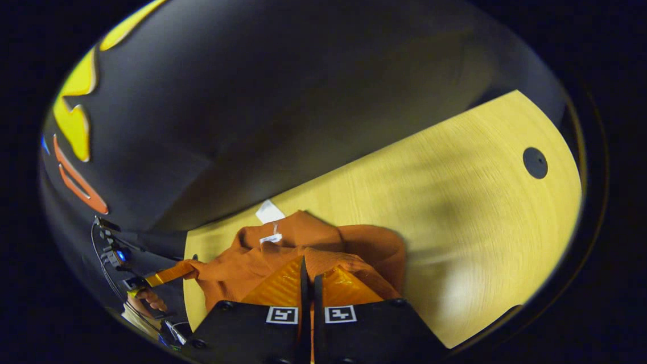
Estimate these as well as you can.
### distance camera the garment @ (366, 243)
Reply in plain English.
The camera sees the garment @ (366, 243) at a depth of 22.0 centimeters.

### depth check: the point at (267, 63) beyond the point at (185, 162)?
Nope.

### Could you check which is nearer to the camera, the point at (373, 68) or the point at (252, 145)? Reply in plain English.
Of the point at (373, 68) and the point at (252, 145), nearest the camera position is the point at (373, 68).

### For this image, determine the depth of the point at (383, 201). Reply in plain English.
The point at (383, 201) sits 25.5 centimeters from the camera.

### 7.5 centimeters: is the point at (222, 80) farther than that from the camera?
Yep.

### Find the depth of the point at (346, 300). Reply in plain English.
In camera coordinates, the point at (346, 300) has a depth of 7.9 centimeters.

